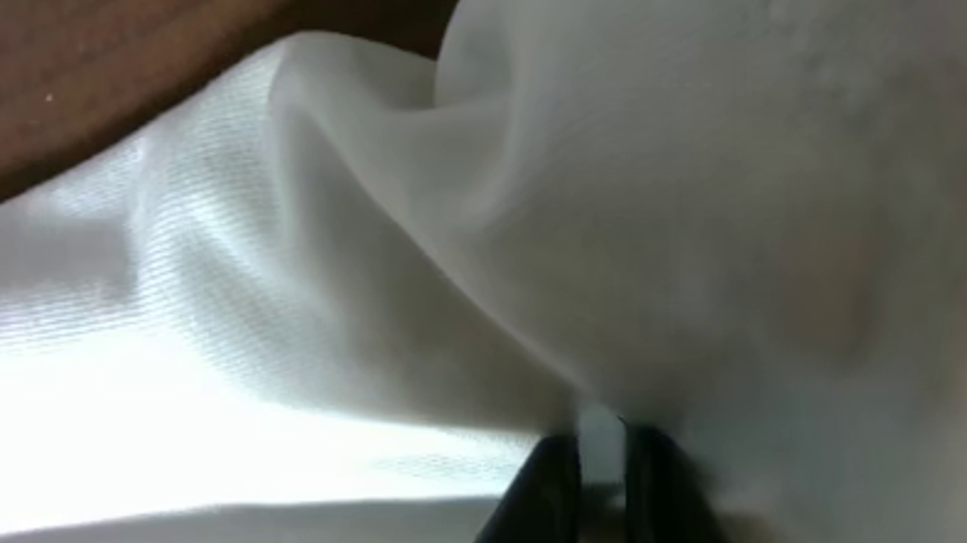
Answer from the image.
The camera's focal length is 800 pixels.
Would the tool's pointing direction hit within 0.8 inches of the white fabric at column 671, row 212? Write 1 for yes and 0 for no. 0
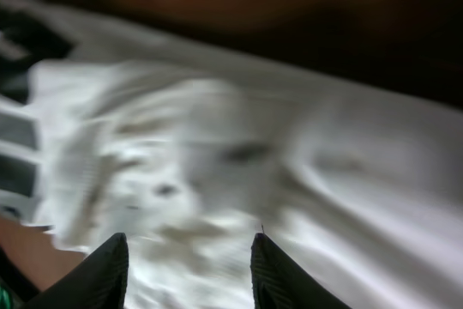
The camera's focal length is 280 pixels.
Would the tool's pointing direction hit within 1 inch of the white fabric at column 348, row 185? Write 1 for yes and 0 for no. 0
